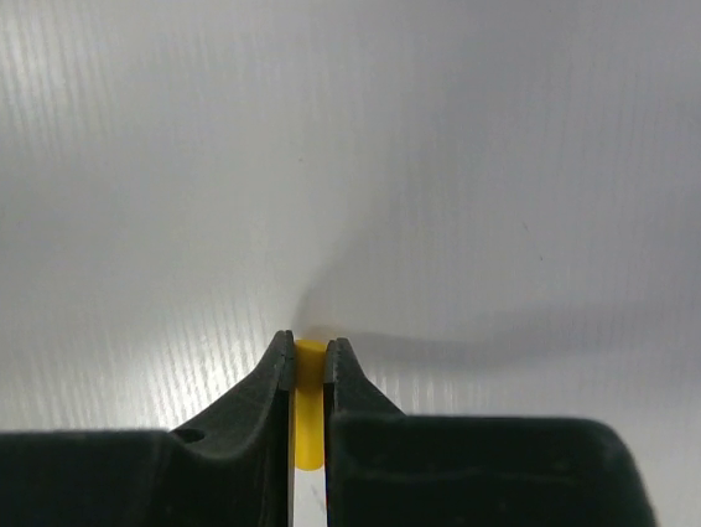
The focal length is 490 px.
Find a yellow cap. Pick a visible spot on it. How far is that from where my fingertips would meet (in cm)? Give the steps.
Where the fingertips would meet: pixel (327, 341), depth ≈ 14.9 cm
Yellow cap: pixel (310, 416), depth ≈ 14.2 cm
Forward = object depth − fingertip depth = 14.2 − 14.9 = -0.7 cm
Right of the fingertips ≈ -0.5 cm
Down from the fingertips ≈ 2.1 cm
Straight-line distance = √(forward² + right² + down²) = √((-0.7)² + (-0.5)² + 2.1²) = 2.3 cm
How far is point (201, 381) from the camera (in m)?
0.164
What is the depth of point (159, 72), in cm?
13.9
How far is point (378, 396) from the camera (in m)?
0.096
